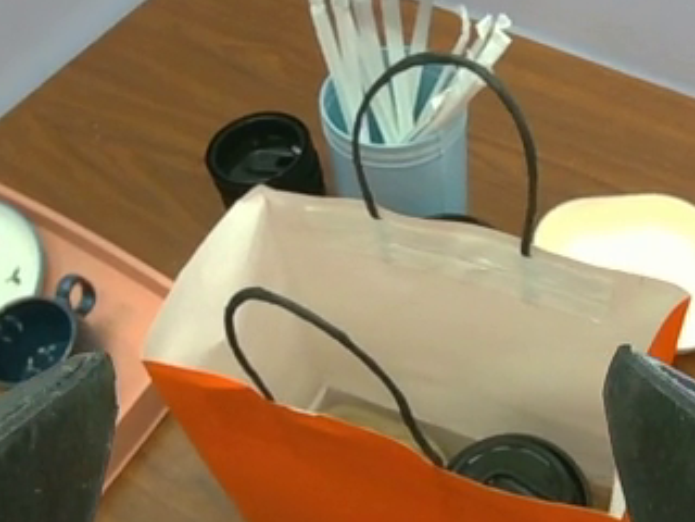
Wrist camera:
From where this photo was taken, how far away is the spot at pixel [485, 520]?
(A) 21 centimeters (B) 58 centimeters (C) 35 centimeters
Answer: (C) 35 centimeters
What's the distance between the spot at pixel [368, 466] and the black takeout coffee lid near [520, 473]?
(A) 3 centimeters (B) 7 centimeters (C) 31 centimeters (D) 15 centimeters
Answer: (D) 15 centimeters
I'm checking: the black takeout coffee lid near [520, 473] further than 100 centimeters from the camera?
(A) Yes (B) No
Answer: (B) No
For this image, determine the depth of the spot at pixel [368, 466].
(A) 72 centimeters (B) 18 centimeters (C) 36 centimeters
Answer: (C) 36 centimeters
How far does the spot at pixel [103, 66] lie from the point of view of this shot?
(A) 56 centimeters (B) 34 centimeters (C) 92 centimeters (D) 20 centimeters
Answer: (C) 92 centimeters
